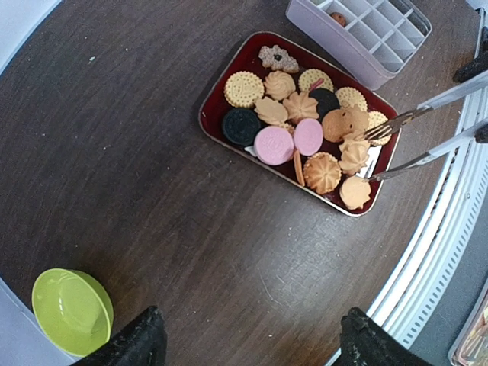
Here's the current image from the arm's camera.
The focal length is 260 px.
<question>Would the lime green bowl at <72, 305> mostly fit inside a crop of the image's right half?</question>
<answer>no</answer>
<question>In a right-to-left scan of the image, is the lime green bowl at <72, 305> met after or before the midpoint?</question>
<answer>after</answer>
